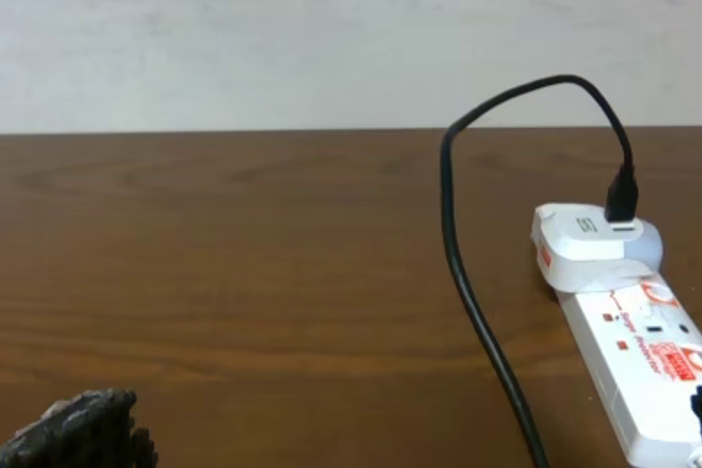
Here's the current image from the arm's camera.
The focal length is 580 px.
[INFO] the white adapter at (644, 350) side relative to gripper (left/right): Right
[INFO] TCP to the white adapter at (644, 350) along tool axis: 17.6 centimetres
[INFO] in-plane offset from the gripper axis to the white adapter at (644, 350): 12.9 centimetres right; 11.8 centimetres down
